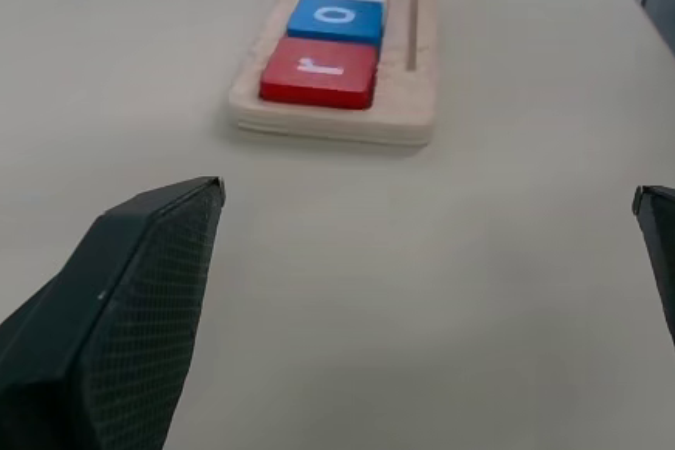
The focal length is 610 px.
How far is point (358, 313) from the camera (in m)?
0.111
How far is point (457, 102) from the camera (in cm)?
18.3
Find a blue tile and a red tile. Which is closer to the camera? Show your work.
Blue tile: at (322, 17), depth ≈ 19.7 cm
Red tile: at (310, 71), depth ≈ 16.8 cm
Depths: 16.8 < 19.7
Closer: red tile
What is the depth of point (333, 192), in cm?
14.5
